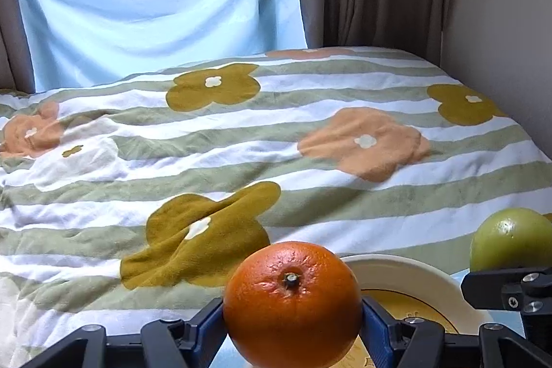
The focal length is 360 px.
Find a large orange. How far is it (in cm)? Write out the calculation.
Location: (292, 301)
Edge pixels: (228, 331), (357, 286)
Size in pixels = sqrt((357 - 228)^2 + (331 - 286)^2) = 137 px
Physical size: about 5.0 cm
Depth = focal length * physical size / size in pixels = 360 * 5.0 / 137 = 13.1 cm
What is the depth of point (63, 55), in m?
1.130
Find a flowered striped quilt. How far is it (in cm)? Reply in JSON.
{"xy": [114, 205], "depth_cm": 67.0}
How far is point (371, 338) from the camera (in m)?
0.119
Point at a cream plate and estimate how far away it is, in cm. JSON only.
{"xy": [410, 288], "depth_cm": 30.2}
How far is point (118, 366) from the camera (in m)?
0.090
